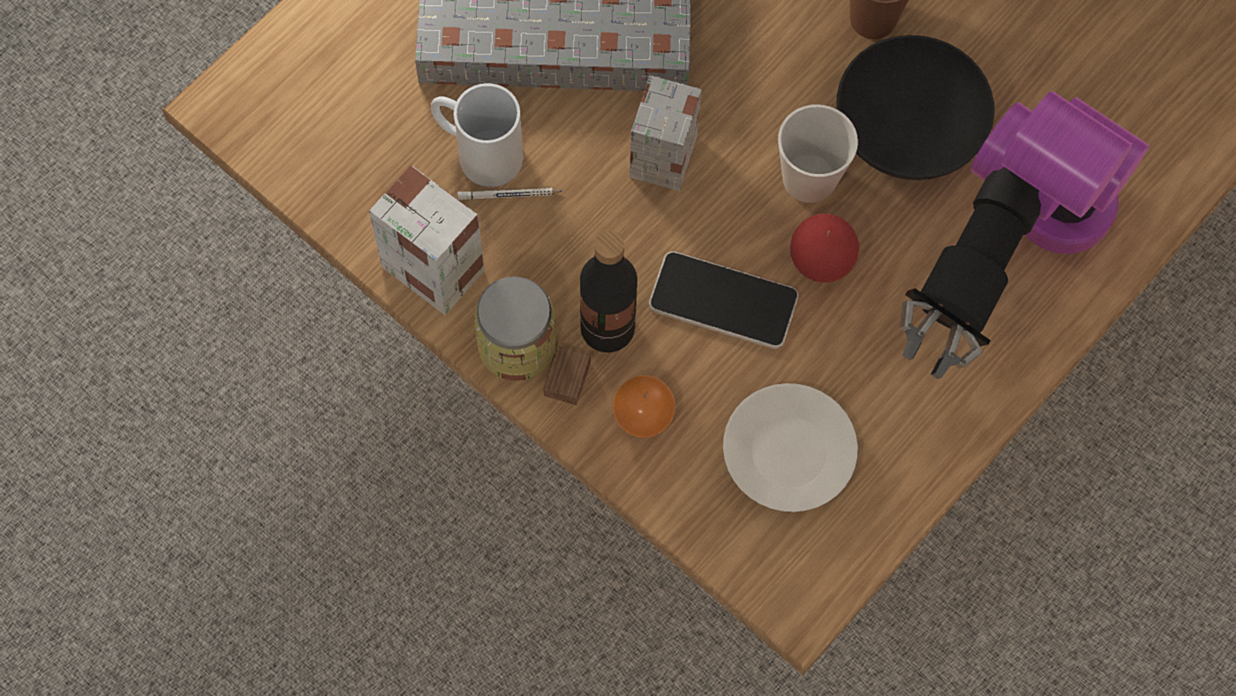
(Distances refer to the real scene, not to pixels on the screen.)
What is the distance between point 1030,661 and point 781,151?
909 millimetres

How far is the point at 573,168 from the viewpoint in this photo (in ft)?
8.175

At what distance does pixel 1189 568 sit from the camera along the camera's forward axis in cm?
298.3

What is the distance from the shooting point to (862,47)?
2.550 metres

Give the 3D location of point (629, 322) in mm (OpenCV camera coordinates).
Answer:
(13, -27, 2360)

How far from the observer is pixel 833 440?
2373mm

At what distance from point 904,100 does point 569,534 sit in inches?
31.97

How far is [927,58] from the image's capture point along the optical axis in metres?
2.515

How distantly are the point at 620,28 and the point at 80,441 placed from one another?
1.034 metres

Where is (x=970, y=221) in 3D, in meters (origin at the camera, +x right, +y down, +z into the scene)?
(0.360, -0.129, 2.254)

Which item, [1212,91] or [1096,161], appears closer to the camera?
[1096,161]

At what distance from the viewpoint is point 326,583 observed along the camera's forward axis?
2.962m

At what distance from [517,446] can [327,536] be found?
28.5 centimetres

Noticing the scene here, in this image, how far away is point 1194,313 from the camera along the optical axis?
311.2 centimetres

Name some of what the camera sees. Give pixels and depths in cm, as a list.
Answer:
- mug (485, 123): 248.4 cm
- jar (516, 329): 231.0 cm

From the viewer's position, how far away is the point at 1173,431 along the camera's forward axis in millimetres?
3051

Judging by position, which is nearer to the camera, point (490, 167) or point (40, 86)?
point (490, 167)

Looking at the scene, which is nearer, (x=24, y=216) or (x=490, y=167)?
(x=490, y=167)
